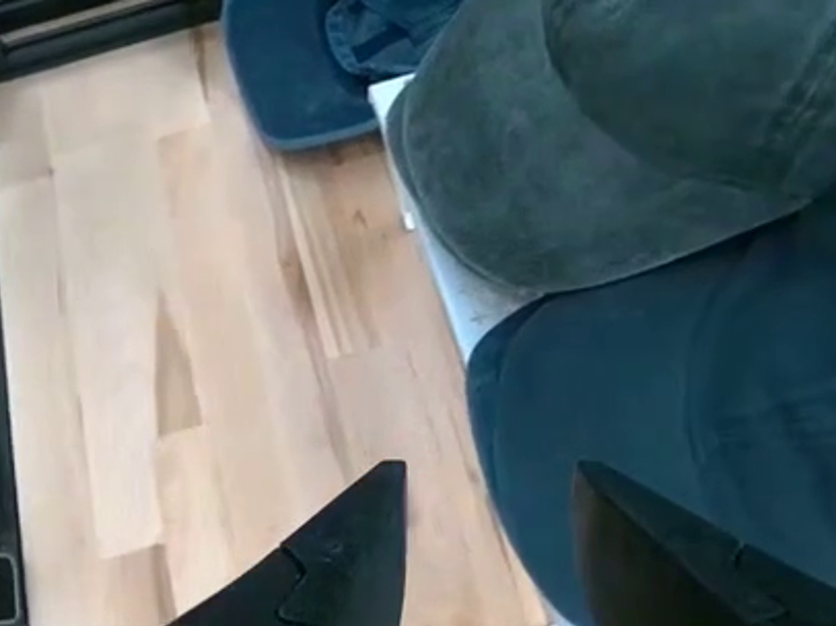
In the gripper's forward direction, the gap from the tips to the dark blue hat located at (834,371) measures 8 cm.
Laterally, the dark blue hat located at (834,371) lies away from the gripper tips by 10 cm right.
